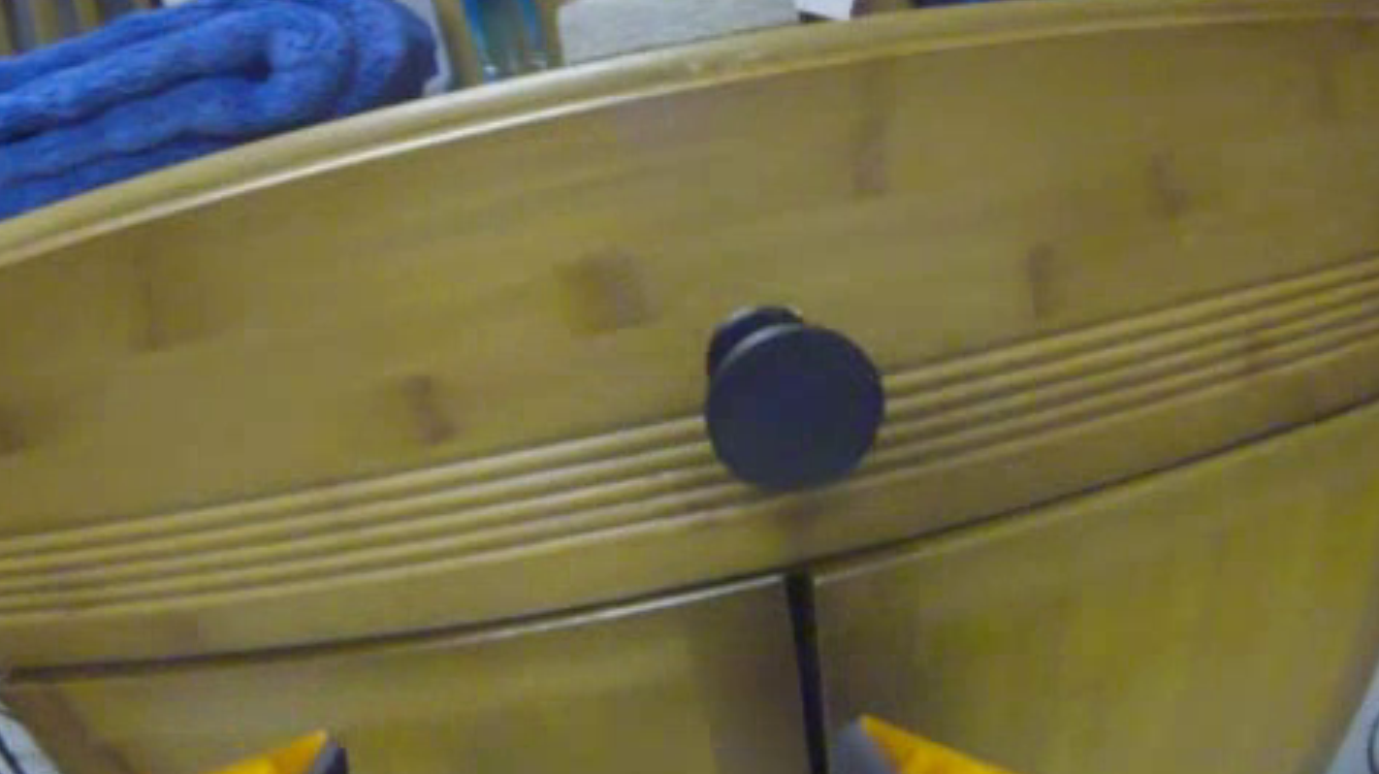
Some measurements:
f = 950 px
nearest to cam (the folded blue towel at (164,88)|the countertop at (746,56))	The countertop.
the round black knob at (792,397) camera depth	8 inches.
